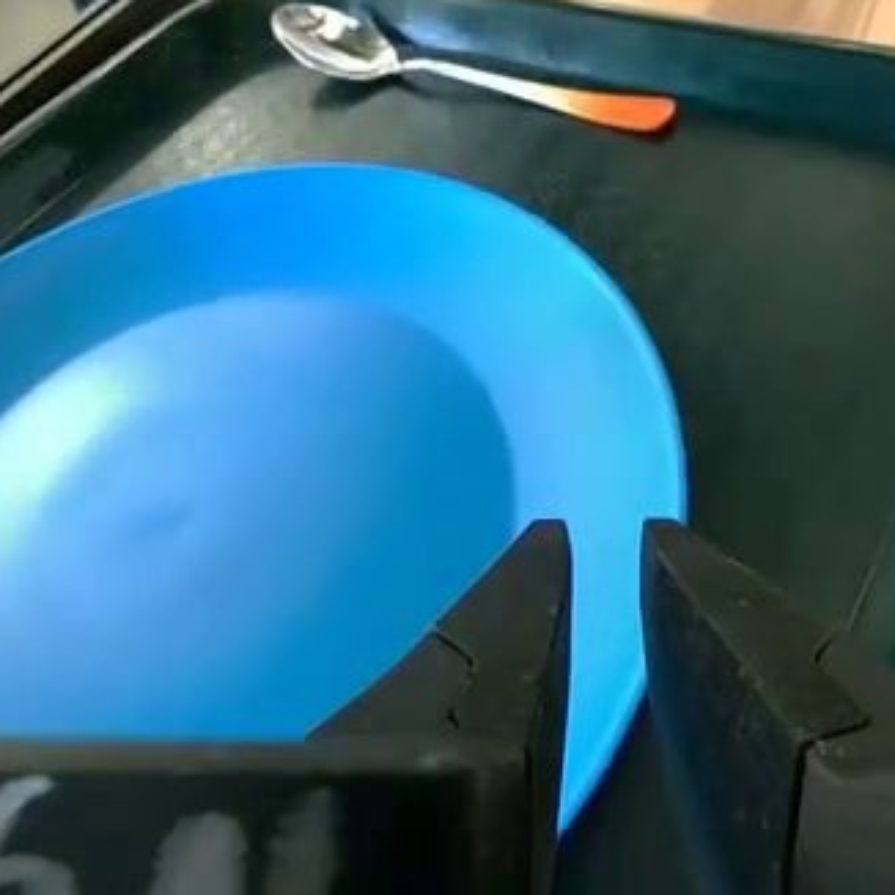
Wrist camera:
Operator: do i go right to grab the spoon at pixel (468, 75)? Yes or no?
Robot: no
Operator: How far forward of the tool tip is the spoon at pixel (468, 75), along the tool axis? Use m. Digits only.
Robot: 0.28
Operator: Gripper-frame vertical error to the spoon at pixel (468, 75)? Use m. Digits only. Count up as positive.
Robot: 0.06
